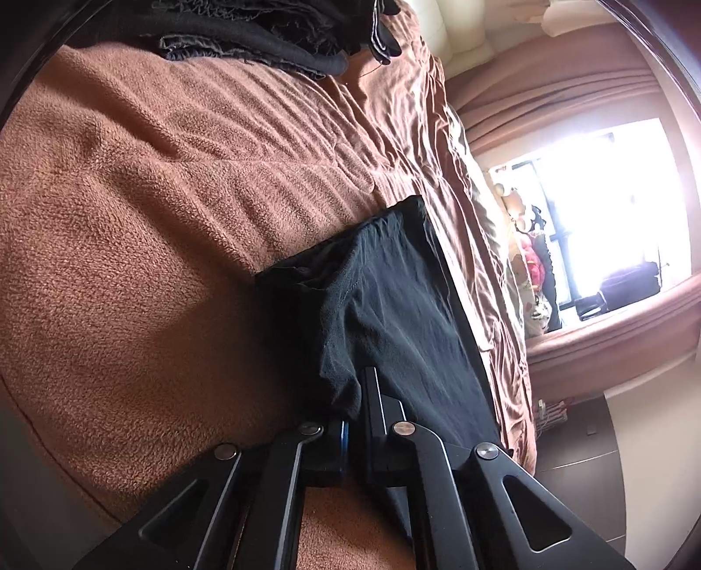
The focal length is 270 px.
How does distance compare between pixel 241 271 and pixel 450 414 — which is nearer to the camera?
pixel 241 271

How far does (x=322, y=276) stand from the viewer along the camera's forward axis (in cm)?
11.9

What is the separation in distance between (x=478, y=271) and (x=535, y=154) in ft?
4.470

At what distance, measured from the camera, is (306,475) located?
0.065 metres

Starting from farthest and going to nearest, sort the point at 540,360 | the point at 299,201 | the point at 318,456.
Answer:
the point at 540,360 > the point at 299,201 > the point at 318,456

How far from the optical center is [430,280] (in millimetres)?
262

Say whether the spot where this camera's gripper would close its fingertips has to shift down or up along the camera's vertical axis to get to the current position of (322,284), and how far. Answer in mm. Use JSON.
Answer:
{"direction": "up", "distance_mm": 43}

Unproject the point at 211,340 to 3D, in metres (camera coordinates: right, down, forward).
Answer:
(-0.049, 0.013, 0.084)

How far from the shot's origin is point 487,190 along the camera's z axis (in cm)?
115.5

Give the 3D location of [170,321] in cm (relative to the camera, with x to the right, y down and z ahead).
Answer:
(-5.8, 0.6, 7.3)

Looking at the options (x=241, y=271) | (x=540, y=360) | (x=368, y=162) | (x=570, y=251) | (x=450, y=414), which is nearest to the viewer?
(x=241, y=271)

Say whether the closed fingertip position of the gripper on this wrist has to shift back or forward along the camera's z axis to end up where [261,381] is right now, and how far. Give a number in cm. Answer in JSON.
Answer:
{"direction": "back", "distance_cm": 3.3}

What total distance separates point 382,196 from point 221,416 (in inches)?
9.05

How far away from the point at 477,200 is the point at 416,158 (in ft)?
1.536

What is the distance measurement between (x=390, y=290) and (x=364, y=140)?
17.8 cm

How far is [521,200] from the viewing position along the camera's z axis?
4.303 ft

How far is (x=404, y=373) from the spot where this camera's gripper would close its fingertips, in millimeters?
51

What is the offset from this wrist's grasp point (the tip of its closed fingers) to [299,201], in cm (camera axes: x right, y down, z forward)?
(-3.0, -9.4, 1.8)

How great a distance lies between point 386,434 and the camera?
8.0 centimetres

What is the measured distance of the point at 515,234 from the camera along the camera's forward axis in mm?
1415

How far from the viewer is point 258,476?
63 mm

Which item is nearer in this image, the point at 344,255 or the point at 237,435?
the point at 237,435

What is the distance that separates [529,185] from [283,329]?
2.591 metres

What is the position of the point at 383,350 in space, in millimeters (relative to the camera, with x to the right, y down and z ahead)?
(19, 27, 155)

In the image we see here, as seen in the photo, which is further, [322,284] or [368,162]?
[368,162]

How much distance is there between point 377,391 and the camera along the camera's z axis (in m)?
0.105

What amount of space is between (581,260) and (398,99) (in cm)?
255.1
